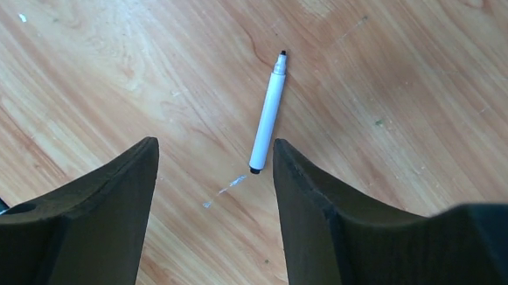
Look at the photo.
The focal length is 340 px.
How far should I advance the hand so its fingertips are level with the white marker at pixel [269, 113] (meters)? Digits only.
0.056
If the gripper were to line up with the white marker at pixel [269, 113], would it shift left or right?
right
